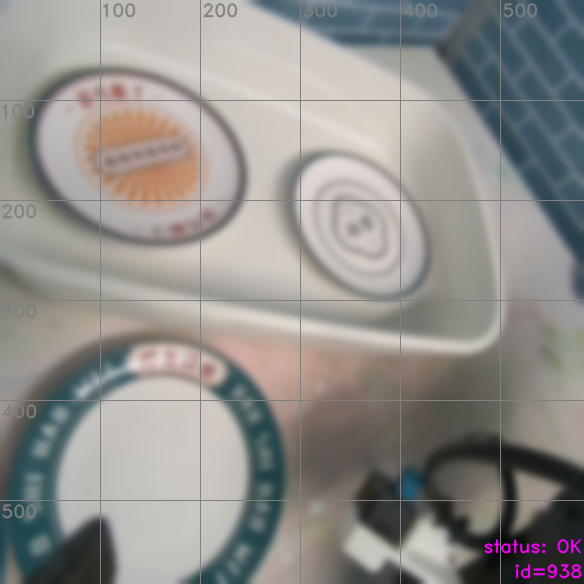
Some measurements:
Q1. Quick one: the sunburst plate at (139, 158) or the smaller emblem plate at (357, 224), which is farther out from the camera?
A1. smaller emblem plate

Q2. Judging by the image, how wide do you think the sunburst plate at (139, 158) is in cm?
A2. 17.8

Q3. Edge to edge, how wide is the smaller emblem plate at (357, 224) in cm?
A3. 18.1

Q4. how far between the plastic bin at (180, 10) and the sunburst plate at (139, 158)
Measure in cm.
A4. 15.4

